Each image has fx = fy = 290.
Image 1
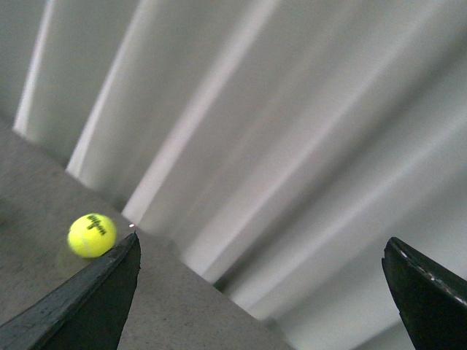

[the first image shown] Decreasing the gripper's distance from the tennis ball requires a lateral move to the left.
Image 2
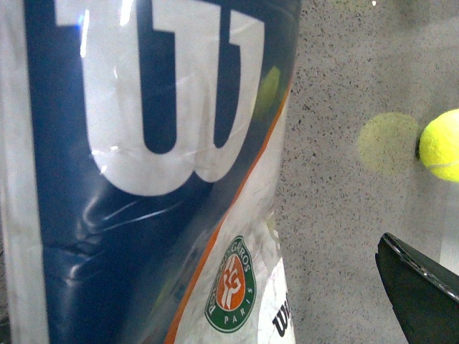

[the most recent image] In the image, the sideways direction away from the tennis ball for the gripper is left.
